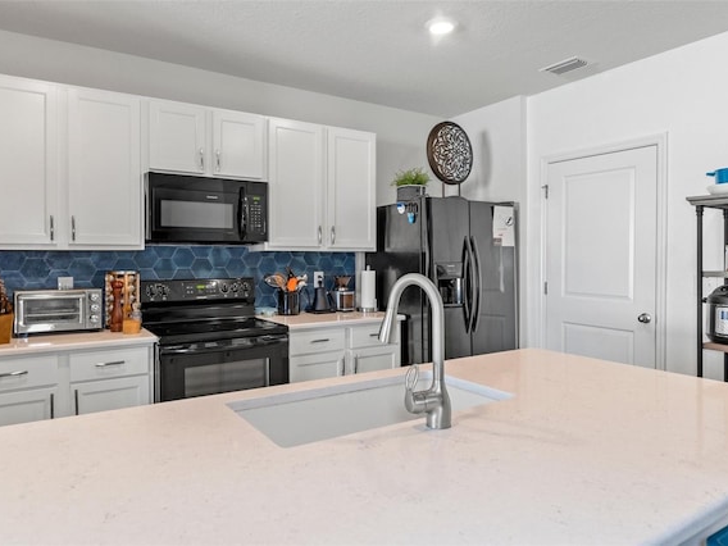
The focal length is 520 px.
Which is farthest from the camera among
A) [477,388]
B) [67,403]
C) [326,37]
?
[326,37]

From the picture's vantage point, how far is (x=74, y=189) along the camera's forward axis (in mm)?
2766

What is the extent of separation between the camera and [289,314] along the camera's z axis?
3645 mm

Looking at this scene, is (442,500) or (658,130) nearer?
(442,500)

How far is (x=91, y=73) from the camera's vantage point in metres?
3.15

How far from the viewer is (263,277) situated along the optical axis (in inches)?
147

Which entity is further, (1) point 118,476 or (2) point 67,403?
(2) point 67,403

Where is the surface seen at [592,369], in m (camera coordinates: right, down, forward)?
(0.82, 0.35, 1.86)

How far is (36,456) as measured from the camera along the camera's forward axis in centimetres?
103

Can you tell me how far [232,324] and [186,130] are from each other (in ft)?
4.00

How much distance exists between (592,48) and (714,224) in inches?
50.4

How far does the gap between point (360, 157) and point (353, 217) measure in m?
0.45

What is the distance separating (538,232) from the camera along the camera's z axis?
4107 mm

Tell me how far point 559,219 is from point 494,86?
3.66 feet

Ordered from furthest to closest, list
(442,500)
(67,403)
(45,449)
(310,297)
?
(310,297) → (67,403) → (45,449) → (442,500)

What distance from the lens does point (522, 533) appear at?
0.77 meters

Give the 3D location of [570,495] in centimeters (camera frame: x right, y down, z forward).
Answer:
(35, 38, 89)

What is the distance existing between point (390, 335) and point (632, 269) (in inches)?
113

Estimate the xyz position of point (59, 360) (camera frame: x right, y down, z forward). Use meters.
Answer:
(-1.47, 0.42, 2.48)

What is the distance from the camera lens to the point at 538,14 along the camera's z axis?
8.99 feet

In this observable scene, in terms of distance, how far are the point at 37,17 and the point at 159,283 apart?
1.60 m

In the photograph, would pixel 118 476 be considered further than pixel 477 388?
No

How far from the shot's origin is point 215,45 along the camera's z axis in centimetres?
309
